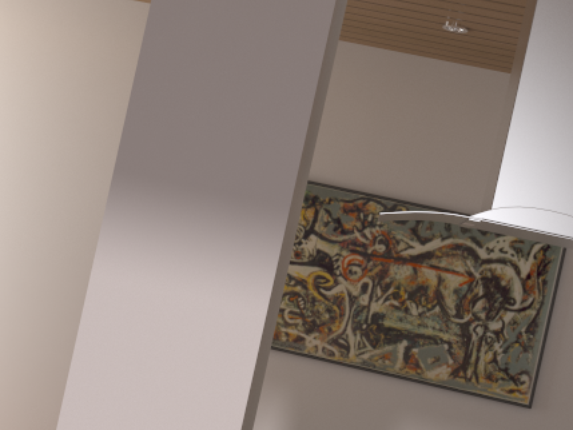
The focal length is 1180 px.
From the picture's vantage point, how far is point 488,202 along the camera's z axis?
8.94 ft

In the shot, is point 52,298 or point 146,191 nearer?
point 146,191

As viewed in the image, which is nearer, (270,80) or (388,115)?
(270,80)

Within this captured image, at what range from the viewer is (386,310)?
5.46 metres

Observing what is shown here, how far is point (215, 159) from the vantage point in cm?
260

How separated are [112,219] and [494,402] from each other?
10.6 feet

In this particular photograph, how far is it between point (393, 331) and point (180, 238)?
2.99m

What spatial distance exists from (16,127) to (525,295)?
2.51m

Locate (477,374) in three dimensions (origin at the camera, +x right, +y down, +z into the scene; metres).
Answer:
(0.86, 0.73, 5.42)

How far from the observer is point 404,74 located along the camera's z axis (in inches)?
218

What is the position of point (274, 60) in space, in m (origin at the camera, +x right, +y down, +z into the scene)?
(-0.03, -0.34, 2.60)

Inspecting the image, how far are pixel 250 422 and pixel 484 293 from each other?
281cm

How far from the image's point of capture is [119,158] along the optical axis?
261 cm

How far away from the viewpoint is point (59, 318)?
557 cm

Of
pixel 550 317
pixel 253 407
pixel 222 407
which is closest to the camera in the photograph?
pixel 222 407

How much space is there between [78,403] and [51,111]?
128 inches

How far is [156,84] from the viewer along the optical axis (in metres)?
2.61

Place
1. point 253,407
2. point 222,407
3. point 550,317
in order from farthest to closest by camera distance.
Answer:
point 550,317
point 253,407
point 222,407

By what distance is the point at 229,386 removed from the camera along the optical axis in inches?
101

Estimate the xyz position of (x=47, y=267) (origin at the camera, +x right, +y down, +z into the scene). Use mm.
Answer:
(-1140, 251, 5586)

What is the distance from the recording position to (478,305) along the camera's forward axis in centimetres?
544

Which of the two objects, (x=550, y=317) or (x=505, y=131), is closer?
(x=505, y=131)

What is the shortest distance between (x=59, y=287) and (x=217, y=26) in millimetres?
3196
